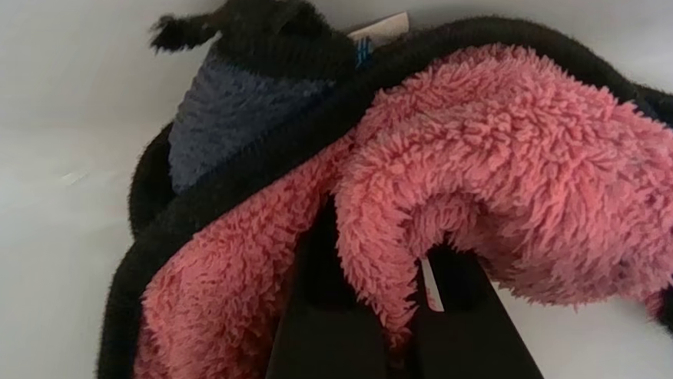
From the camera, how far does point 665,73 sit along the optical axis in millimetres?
109

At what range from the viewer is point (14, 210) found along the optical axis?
132 millimetres

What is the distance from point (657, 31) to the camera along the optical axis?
10.6cm

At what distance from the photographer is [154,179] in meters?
0.110

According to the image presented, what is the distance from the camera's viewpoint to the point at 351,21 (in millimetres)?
108

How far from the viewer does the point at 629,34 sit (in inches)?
4.18

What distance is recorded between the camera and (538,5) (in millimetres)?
105
